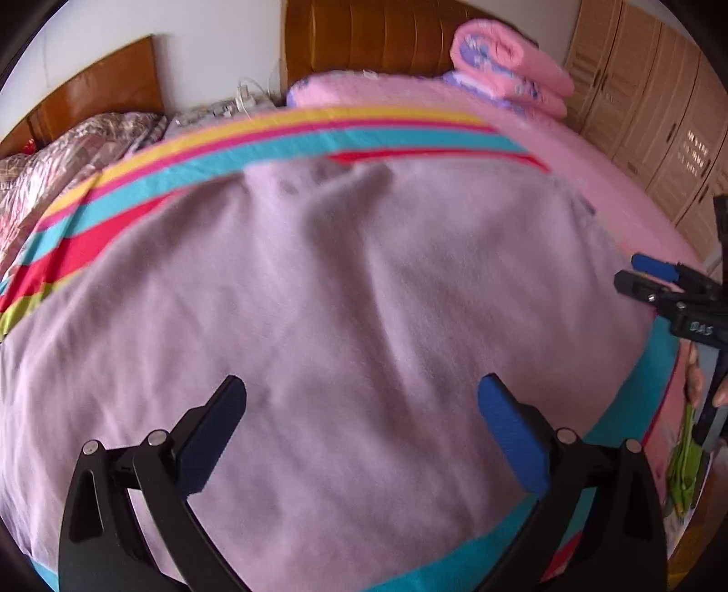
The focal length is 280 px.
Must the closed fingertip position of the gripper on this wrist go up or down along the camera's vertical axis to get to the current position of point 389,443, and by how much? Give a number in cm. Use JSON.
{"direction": "down", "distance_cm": 2.5}

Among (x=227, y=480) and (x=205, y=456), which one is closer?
(x=205, y=456)

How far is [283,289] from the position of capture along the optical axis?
14.2cm

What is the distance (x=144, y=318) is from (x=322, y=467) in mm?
127

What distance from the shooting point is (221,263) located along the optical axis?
151 millimetres

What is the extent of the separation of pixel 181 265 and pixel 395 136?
280 mm

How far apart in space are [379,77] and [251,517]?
1.417m

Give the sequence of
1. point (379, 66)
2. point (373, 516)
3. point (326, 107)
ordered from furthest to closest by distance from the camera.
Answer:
1. point (379, 66)
2. point (326, 107)
3. point (373, 516)

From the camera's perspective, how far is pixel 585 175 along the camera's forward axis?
0.639m

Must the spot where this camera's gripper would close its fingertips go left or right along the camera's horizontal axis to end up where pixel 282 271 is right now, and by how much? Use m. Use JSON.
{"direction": "left", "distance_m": 0.043}

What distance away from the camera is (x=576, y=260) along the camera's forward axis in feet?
0.562

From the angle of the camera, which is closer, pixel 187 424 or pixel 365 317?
pixel 187 424

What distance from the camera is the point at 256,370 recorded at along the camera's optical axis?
12.1 cm

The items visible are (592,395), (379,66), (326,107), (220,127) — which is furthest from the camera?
(379,66)

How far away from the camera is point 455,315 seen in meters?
0.142

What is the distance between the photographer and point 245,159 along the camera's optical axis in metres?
0.246

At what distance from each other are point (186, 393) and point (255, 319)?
0.053 metres

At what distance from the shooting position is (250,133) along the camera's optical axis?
28.3 cm

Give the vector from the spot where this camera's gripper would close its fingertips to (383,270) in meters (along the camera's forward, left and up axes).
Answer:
(0.026, -0.012, 0.051)

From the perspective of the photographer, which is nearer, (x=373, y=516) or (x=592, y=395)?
(x=373, y=516)

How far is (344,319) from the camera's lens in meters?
0.137

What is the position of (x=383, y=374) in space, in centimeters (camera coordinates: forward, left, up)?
(12.3, -0.9, -3.3)

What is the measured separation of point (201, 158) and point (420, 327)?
29.1cm

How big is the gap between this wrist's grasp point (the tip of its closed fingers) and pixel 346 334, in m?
0.020

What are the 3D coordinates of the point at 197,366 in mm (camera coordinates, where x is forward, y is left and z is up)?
(119, 81, -33)

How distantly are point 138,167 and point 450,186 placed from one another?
0.365 meters

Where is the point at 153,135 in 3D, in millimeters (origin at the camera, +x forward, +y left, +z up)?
(746, 838, 658)
